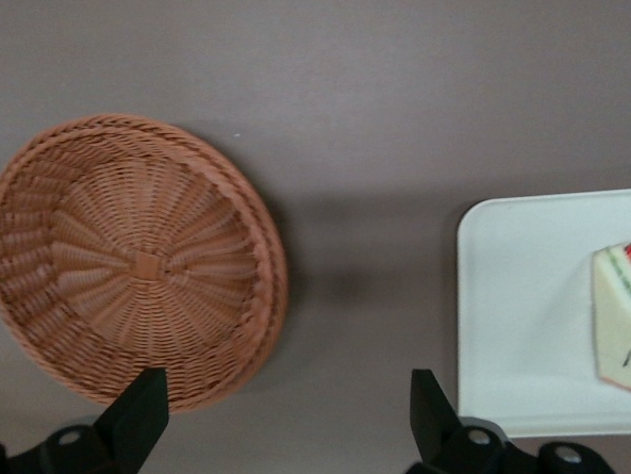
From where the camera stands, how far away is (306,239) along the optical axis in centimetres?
41.9

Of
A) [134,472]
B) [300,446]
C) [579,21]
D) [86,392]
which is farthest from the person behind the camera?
[300,446]

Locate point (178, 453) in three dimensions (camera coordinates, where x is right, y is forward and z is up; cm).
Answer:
(-16.6, 49.6, -26.1)

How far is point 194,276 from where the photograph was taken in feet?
1.399

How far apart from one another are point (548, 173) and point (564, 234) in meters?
0.063

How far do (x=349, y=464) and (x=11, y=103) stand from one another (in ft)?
1.737

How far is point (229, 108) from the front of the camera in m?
0.395

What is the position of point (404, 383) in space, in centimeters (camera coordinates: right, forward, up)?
(9.9, 45.0, -16.2)

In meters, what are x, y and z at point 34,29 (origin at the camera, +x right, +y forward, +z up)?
(-0.265, 0.395, 0.196)

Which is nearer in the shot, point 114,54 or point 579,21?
point 579,21

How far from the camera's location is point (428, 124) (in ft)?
1.261

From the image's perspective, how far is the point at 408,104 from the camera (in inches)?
15.04

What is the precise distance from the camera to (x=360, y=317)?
435 mm

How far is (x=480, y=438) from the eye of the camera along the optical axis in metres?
0.100

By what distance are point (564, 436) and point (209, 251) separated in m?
0.437

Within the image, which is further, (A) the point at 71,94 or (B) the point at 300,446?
(B) the point at 300,446

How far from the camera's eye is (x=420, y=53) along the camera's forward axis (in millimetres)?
371

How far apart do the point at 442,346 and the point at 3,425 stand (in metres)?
0.533

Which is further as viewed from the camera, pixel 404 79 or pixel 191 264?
pixel 191 264

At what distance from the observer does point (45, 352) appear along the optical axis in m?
0.421

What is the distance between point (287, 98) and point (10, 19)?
10.66 inches

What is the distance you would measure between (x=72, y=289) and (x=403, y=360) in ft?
1.190

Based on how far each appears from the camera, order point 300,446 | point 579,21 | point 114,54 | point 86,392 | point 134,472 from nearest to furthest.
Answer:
point 134,472 → point 579,21 → point 114,54 → point 86,392 → point 300,446
